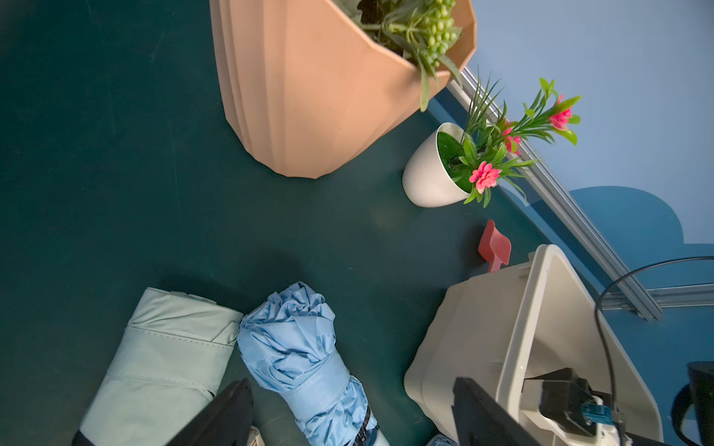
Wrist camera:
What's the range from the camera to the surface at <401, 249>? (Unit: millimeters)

338 mm, roughly.

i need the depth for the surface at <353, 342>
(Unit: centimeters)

Around 27.4 cm.

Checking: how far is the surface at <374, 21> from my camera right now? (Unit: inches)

Estimated at 6.1 in.

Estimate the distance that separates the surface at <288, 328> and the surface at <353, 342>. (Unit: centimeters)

About 10.9 cm, straight-line.

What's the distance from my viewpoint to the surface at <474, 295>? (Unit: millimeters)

About 300 mm.

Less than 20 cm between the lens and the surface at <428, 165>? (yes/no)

No

